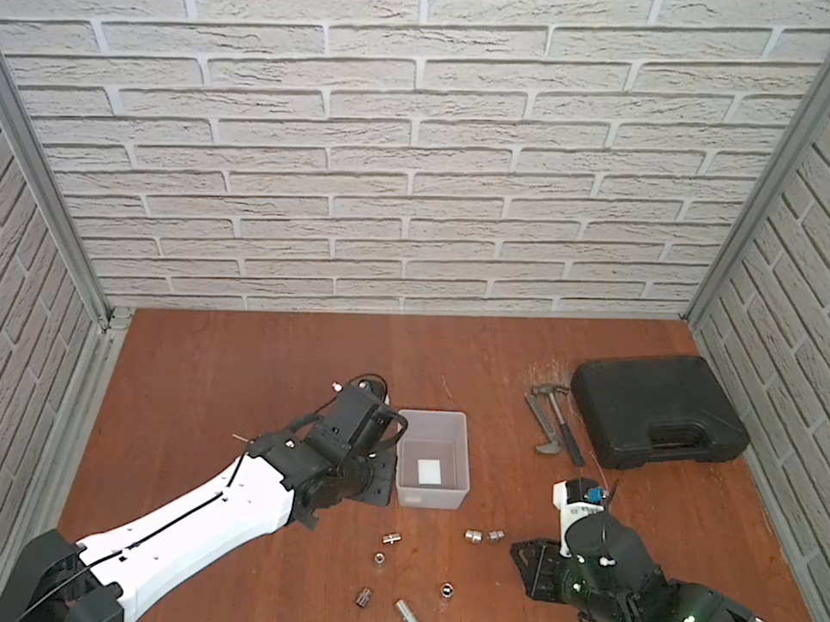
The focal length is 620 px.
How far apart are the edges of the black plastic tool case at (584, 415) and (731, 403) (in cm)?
24.8
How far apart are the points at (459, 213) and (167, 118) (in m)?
0.502
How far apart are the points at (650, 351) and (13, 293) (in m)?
1.119
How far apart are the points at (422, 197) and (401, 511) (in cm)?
53.1
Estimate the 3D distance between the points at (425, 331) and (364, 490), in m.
0.552
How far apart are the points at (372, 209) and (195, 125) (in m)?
0.318
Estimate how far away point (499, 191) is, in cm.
105.9
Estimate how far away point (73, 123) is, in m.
0.965
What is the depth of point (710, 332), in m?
1.223
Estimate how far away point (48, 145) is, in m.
0.992
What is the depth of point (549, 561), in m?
0.709
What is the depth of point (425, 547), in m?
0.929
